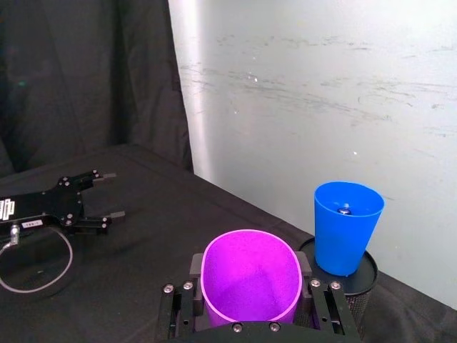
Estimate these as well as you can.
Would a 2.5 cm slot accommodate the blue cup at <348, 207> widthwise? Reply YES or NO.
NO.
